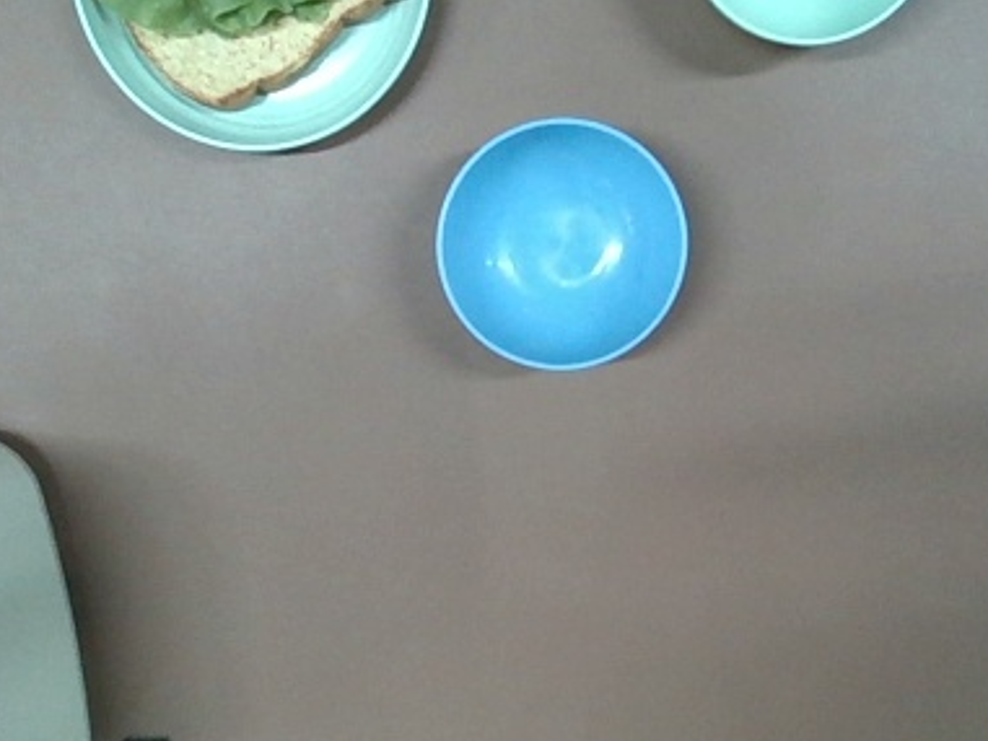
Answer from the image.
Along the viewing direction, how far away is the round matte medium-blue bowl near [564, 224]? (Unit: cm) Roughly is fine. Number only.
58
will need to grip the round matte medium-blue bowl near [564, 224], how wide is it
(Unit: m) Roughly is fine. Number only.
0.14
